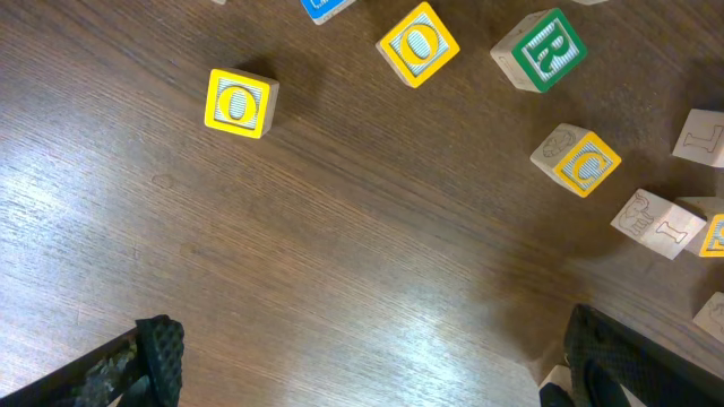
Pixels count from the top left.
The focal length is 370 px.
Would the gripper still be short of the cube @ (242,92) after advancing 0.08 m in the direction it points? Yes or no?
yes
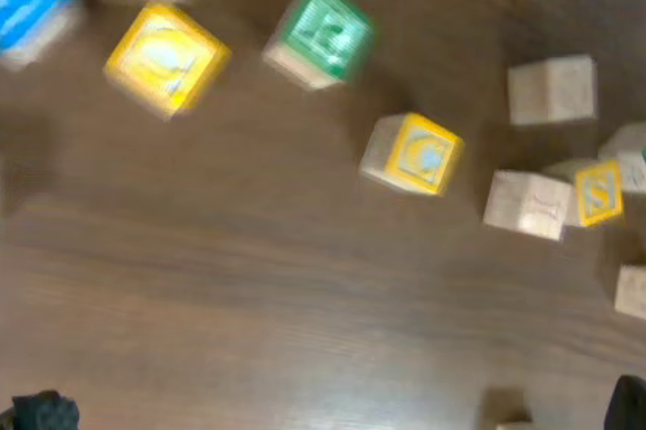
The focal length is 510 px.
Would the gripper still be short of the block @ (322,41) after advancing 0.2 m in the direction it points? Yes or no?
no
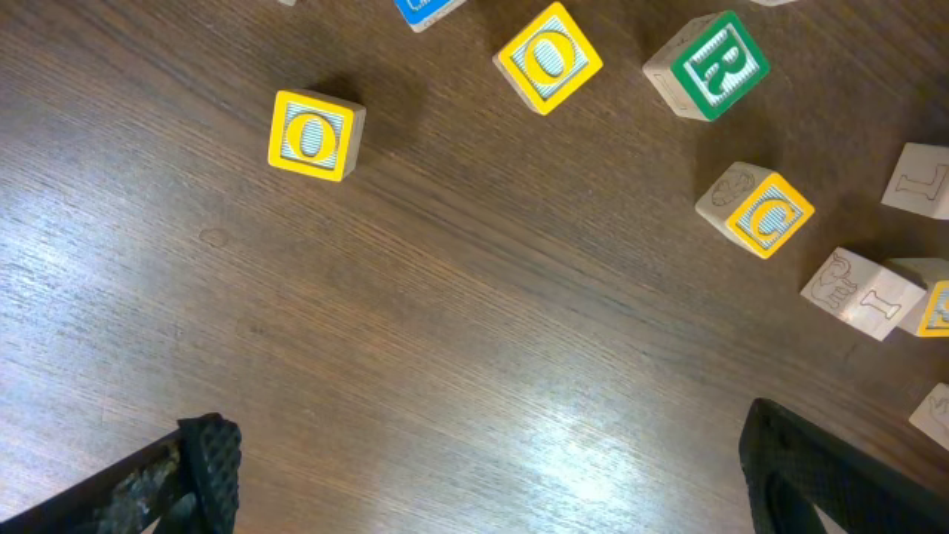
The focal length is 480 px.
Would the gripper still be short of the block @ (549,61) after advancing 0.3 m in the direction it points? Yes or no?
no
